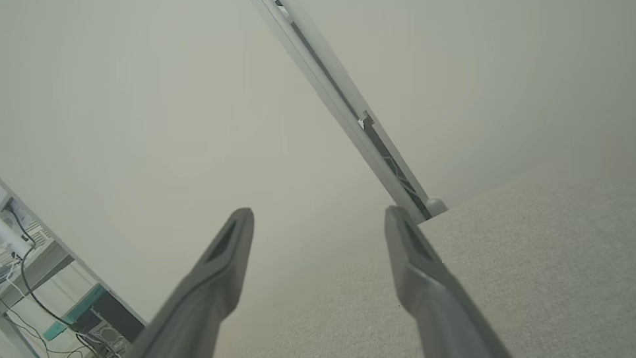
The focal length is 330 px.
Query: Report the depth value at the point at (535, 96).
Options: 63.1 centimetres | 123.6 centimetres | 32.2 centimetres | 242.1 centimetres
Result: 63.1 centimetres
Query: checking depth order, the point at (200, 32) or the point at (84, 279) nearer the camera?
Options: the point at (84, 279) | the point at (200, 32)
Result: the point at (200, 32)
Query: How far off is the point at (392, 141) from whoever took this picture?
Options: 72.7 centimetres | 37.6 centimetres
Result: 72.7 centimetres
